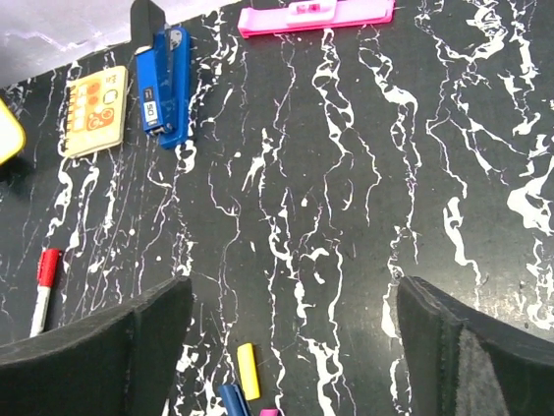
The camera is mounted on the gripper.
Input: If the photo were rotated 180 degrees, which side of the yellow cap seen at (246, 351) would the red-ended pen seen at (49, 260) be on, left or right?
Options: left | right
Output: right
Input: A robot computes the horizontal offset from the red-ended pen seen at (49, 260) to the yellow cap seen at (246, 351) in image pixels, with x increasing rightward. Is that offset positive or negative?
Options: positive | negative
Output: positive
